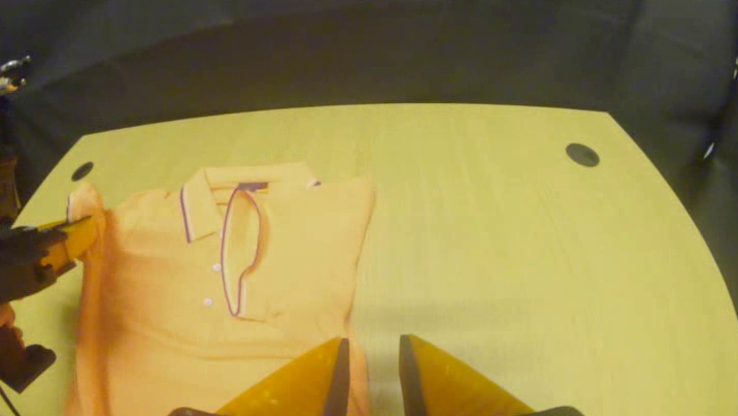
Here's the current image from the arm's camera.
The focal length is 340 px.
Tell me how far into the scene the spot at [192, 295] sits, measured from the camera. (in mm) 280
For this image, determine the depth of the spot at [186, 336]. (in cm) 24.8
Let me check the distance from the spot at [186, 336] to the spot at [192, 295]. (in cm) 4.8
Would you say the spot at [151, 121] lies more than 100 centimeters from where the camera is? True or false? false
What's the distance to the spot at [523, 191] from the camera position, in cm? 36.4
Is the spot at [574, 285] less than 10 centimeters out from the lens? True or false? false
